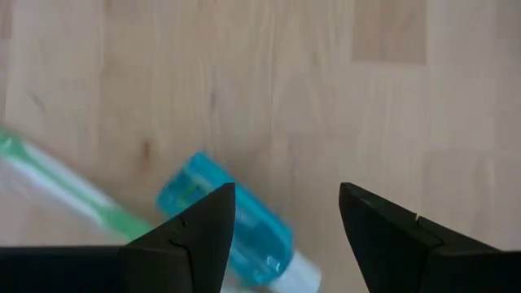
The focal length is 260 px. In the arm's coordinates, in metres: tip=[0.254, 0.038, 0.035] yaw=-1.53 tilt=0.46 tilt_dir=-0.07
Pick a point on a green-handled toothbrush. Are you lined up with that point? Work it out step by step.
Green-handled toothbrush: pixel (73, 191)
Spot straight below the gripper: (276, 187)
Error right in the picture ≈ -0.107 m
Error up in the picture ≈ -0.003 m
Picture right, in the arm's axes = (cos(yaw), sin(yaw)) = (cos(-1.53), sin(-1.53)) = (0.041, -0.999)
Picture up, in the arm's axes = (-sin(yaw), cos(yaw)) = (0.999, 0.041)
Move = error right × picture right + error up × picture up = -0.107 × (0.041, -0.999) + (-0.003) × (0.999, 0.041) = (-0.007, 0.107) m
Goal = tip + move = (0.254, 0.038) + (-0.007, 0.107) = (0.247, 0.145) m
Length of the move = √((-0.007)² + 0.107²) = 0.107 m
Lined up (within 0.02 m)? 0.107 ≥ 0.02, so no
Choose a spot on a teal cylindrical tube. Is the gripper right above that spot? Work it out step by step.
Teal cylindrical tube: pixel (259, 235)
Spot straight below the gripper: (276, 187)
Error right in the picture ≈ -0.010 m
Error up in the picture ≈ -0.023 m
Picture right, in the arm's axes = (cos(yaw), sin(yaw)) = (cos(-1.53), sin(-1.53)) = (0.041, -0.999)
Picture up, in the arm's axes = (-sin(yaw), cos(yaw)) = (0.999, 0.041)
Move = error right × picture right + error up × picture up = -0.010 × (0.041, -0.999) + (-0.023) × (0.999, 0.041) = (-0.023, 0.009) m
Goal = tip + move = (0.254, 0.038) + (-0.023, 0.009) = (0.231, 0.047) m
Length of the move = √((-0.023)² + 0.009²) = 0.025 m
Lined up (within 0.02 m)? 0.025 ≥ 0.02, so no
